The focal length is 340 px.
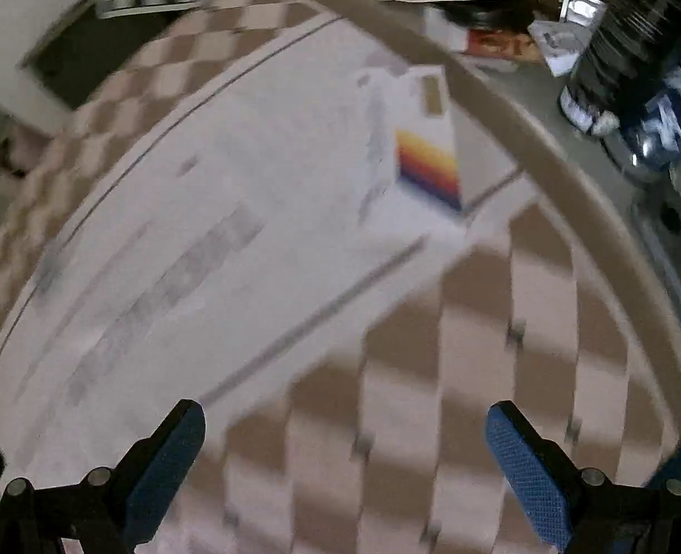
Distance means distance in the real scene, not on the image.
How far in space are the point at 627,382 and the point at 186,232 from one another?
0.348 meters

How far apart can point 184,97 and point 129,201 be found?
0.367ft

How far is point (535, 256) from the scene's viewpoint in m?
0.201

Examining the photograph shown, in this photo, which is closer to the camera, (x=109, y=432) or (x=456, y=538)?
(x=456, y=538)

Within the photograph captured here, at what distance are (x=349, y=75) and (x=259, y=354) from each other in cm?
22.5

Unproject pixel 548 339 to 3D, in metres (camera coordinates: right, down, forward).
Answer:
(0.134, 0.038, 0.190)

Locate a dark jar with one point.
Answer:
(625, 33)

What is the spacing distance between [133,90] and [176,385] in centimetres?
32.3

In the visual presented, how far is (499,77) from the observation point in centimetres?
22.7

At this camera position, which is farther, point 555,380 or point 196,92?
point 196,92

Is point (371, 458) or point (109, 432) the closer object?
point (371, 458)

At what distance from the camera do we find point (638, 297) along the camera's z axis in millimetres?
182

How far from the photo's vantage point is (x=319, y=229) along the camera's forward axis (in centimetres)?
22.6

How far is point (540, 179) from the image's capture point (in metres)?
0.208

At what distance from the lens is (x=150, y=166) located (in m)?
0.266

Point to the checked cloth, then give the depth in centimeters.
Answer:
(402, 372), 20.3 centimeters

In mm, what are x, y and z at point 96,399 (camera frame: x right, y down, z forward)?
(-221, 104, 238)

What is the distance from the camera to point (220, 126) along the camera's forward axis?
258 millimetres

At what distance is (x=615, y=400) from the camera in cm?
17.3
